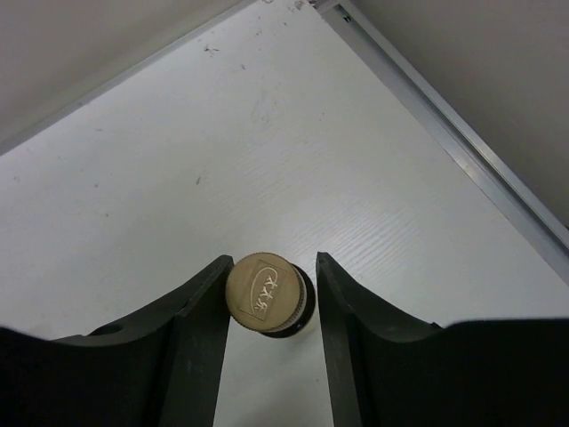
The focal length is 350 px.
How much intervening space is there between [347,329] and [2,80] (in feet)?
1.25

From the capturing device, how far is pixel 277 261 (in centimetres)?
12.5

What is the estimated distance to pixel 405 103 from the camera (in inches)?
12.63

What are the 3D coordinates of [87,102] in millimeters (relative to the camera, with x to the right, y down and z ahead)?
(-197, -113, 343)

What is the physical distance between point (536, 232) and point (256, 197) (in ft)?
0.75

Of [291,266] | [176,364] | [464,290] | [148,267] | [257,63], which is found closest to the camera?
[176,364]

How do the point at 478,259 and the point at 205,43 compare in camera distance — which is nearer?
the point at 478,259

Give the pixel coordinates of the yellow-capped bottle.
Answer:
(264,292)

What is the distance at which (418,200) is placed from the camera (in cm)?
28.2

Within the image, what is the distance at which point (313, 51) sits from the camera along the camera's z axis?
0.33 m

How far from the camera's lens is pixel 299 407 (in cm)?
24.7

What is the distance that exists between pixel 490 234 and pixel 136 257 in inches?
11.23

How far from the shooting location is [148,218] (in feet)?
0.99

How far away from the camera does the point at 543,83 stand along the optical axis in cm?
25.6

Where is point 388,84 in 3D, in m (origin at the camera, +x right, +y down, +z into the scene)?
(0.096, -0.124, 0.328)

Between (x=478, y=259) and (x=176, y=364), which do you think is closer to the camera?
(x=176, y=364)

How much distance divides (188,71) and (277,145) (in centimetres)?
12.3

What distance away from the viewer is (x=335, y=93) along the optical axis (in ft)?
1.04
